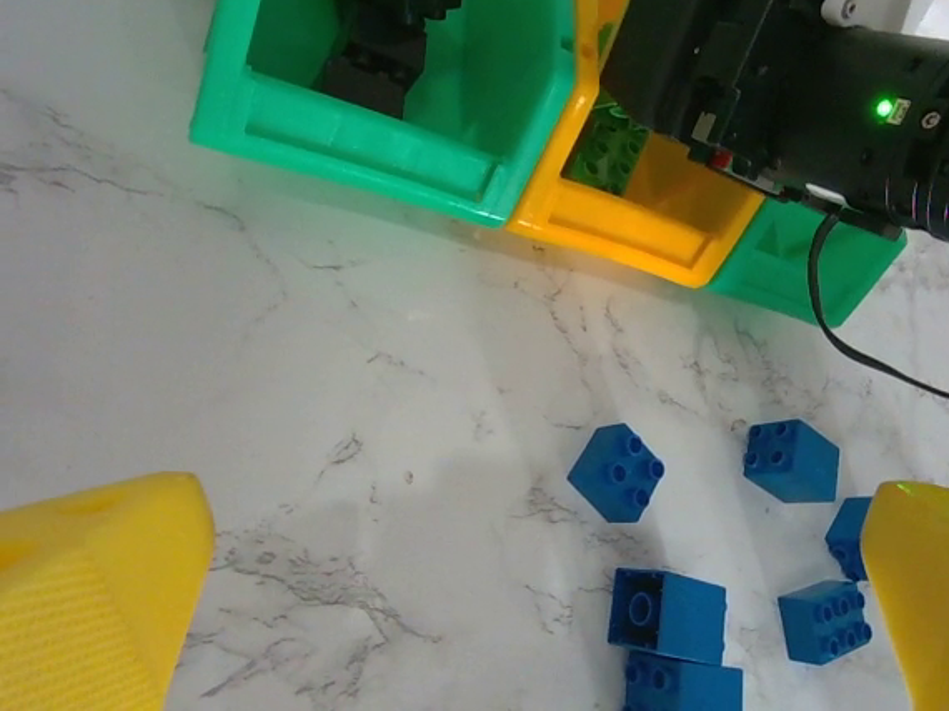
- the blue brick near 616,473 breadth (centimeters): 3.7
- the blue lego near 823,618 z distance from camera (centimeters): 33.8
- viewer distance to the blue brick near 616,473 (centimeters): 28.7
